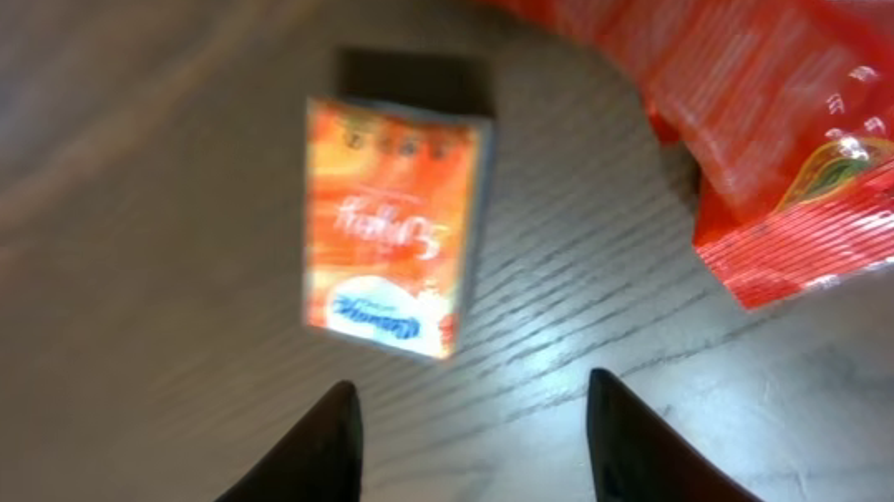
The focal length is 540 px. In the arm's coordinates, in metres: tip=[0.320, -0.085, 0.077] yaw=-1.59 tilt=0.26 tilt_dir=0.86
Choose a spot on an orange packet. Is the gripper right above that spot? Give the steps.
Orange packet: pixel (393, 154)
Going straight down, the gripper lands at: (517, 257)
Error right in the image ≈ -0.033 m
Error up in the image ≈ 0.037 m
Image right, in the arm's axes = (cos(yaw), sin(yaw)) = (cos(-1.59), sin(-1.59)) = (-0.019, -1.000)
Image up, in the arm's axes = (-sin(yaw), cos(yaw)) = (1.000, -0.019)
Move = error right × image right + error up × image up = -0.033 × (-0.019, -1.000) + 0.037 × (1.000, -0.019) = (0.038, 0.032) m
New position = tip + move = (0.320, -0.085) + (0.038, 0.032) = (0.358, -0.053) m
Distance to move = √(0.038² + 0.032²) = 0.050 m
Lined up (within 0.02 m)? 0.050 ≥ 0.02, so no
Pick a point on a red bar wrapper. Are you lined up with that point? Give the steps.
Red bar wrapper: pixel (800, 38)
Going straight down, the gripper lands at: (517, 257)
Error right in the image ≈ 0.060 m
Error up in the image ≈ 0.066 m
Image right, in the arm's axes = (cos(yaw), sin(yaw)) = (cos(-1.59), sin(-1.59)) = (-0.019, -1.000)
Image up, in the arm's axes = (-sin(yaw), cos(yaw)) = (1.000, -0.019)
Move = error right × image right + error up × image up = 0.060 × (-0.019, -1.000) + 0.066 × (1.000, -0.019) = (0.065, -0.061) m
New position = tip + move = (0.320, -0.085) + (0.065, -0.061) = (0.385, -0.146) m
Distance to move = √(0.065² + (-0.061)²) = 0.089 m
Lined up (within 0.02 m)? 0.089 ≥ 0.02, so no
